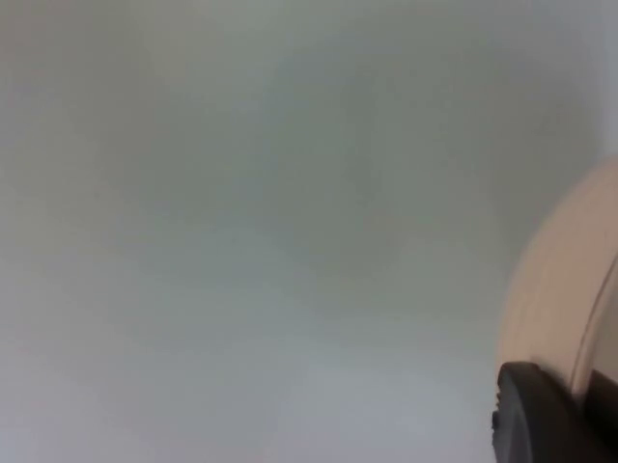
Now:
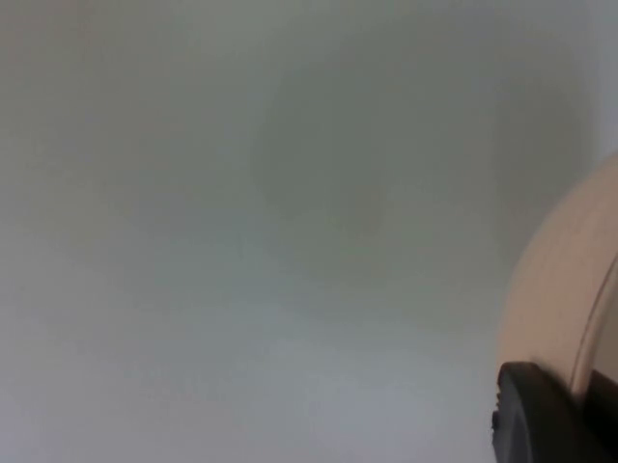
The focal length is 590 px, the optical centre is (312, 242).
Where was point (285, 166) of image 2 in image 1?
[276, 170]
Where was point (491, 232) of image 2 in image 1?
[486, 230]
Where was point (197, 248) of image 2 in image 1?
[190, 255]
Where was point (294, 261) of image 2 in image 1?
[289, 265]
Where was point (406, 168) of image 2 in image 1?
[398, 168]
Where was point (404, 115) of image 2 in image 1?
[394, 115]
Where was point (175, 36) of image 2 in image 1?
[161, 44]
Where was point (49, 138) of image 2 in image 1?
[39, 150]
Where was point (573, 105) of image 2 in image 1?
[566, 99]
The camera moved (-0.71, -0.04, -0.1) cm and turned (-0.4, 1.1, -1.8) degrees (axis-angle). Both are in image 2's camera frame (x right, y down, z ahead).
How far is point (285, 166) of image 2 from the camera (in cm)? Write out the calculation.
In image 1: (276, 170)
Lens distortion: small
Corrected for the turn = (276, 170) rotated by (0.4, -1.1, 1.8) degrees = (267, 164)
Parallax in x = 267 - 285 = -18 px
Pixels from centre = 267 - 312 = -45 px
Depth = (focal length * move right - pixels from centre * move ahead) / parallax = (590 * (-0.71) - (-45) * (-0.1)) / (-18) = (-418.9 - 4.5) / (-18) = -423.4 / (-18) = 23.5 cm
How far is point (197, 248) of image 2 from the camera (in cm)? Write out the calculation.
In image 1: (190, 255)
Lens distortion: small
Corrected for the turn = (190, 255) rotated by (0.4, -1.1, 1.8) degrees = (178, 247)
Parallax in x = 178 - 197 = -19 px
Pixels from centre = 178 - 312 = -134 px
Depth = (focal length * move right - pixels from centre * move ahead) / parallax = (590 * (-0.71) - (-134) * (-0.1)) / (-19) = (-418.9 - 13.4) / (-19) = -432.3 / (-19) = 22.8 cm
